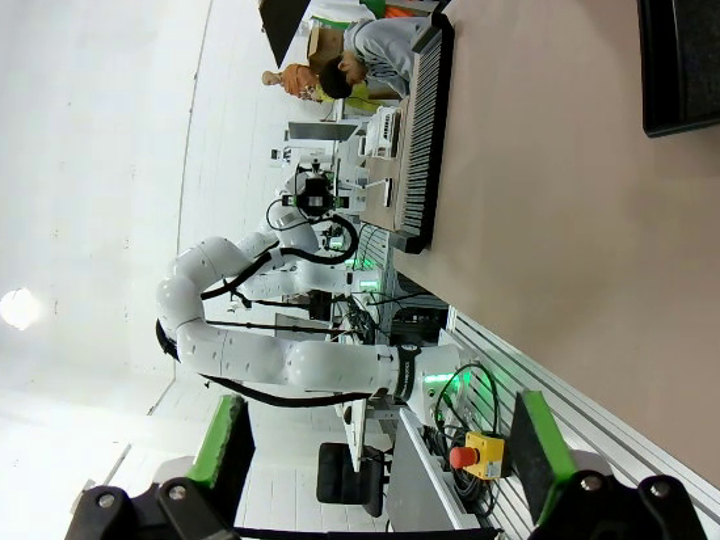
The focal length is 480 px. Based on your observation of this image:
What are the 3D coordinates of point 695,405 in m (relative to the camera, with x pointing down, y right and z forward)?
(0.087, 0.215, 0.239)

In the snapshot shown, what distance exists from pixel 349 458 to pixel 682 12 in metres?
3.33

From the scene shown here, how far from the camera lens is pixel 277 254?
1.21 metres

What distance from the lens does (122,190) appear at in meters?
5.01

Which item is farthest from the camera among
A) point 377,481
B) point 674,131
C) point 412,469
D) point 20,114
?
point 20,114

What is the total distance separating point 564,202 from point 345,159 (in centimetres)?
363.4

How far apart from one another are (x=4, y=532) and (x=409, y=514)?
308.5 centimetres

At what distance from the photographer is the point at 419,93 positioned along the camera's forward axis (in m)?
1.00

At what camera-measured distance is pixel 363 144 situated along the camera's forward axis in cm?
306.5

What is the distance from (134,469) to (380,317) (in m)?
2.95

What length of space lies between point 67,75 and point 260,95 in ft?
7.97

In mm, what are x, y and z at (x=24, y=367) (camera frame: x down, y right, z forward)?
(1224, -4254, 4811)

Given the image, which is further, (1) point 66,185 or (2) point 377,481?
(1) point 66,185

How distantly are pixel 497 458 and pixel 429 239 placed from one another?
0.42m

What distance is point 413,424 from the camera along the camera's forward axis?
1.22 meters

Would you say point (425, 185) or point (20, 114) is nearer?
point (425, 185)

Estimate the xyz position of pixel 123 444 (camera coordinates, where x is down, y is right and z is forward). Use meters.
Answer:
(1.669, -2.266, 3.912)

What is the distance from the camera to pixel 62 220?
16.075 ft

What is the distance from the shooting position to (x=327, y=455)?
3.22 metres

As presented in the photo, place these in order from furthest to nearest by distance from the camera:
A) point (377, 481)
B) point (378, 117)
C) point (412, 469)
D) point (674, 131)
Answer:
point (377, 481) → point (378, 117) → point (412, 469) → point (674, 131)

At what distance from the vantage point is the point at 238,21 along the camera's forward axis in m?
4.85

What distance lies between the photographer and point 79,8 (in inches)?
171.79

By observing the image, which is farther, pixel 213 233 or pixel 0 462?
pixel 213 233
